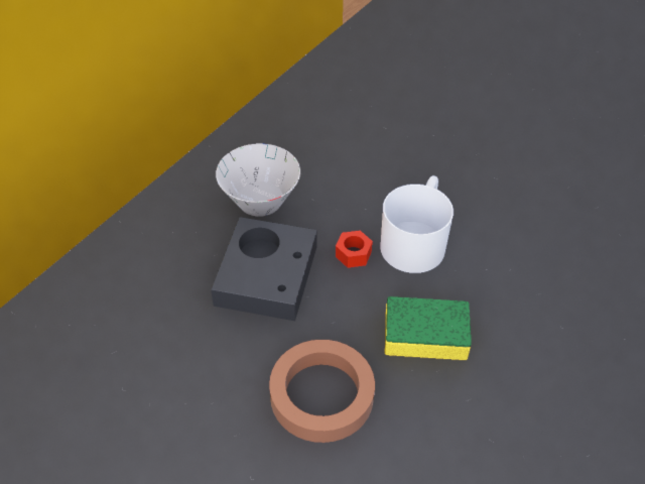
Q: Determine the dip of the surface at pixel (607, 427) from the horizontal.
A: 0°
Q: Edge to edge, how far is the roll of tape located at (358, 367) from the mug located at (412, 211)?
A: 5.5 inches
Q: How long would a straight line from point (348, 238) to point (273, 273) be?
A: 4.3 inches
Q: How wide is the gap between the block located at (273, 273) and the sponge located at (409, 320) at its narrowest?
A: 3.8 inches
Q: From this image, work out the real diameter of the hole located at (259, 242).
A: 1.9 inches
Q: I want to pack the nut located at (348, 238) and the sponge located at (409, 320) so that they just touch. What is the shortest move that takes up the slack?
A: 2.9 inches
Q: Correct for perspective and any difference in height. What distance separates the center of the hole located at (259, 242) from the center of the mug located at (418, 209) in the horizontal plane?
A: 7.3 inches
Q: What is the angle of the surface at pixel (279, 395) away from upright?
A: 90°
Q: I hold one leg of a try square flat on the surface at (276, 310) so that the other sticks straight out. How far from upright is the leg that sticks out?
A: 90°
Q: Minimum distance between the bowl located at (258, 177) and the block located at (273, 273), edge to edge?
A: 0.6 inches
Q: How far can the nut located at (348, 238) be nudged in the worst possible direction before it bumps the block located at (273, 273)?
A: 1.0 inches
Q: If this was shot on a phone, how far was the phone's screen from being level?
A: 41°
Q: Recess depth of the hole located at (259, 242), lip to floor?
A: 0.9 inches
